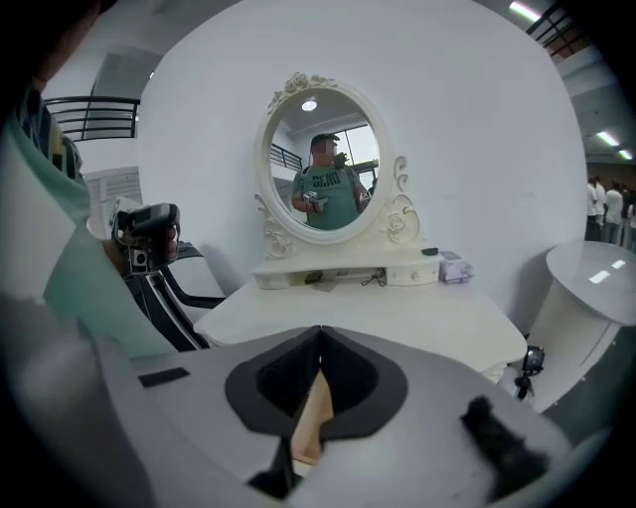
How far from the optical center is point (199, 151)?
0.659m

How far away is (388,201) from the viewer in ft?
1.586

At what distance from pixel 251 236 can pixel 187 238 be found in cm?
75.3

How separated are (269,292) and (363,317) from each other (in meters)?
0.411

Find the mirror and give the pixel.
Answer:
(323, 168)

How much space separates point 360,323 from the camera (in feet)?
1.172

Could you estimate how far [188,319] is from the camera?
554 mm

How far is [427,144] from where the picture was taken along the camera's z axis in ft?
1.226

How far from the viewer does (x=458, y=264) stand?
36.8 centimetres

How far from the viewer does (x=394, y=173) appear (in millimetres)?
440

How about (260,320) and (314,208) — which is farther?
(314,208)

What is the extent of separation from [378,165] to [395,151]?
80 mm

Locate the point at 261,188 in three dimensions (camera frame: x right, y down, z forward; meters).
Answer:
(-0.253, -0.292, 0.597)

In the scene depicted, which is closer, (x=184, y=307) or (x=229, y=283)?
(x=184, y=307)

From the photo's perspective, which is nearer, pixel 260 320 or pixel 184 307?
pixel 260 320

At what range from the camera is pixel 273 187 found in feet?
2.008

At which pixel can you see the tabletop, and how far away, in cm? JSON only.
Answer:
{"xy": [368, 318], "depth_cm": 36.6}

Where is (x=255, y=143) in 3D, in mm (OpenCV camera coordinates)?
(-278, -484, 532)

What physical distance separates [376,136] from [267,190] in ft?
1.549
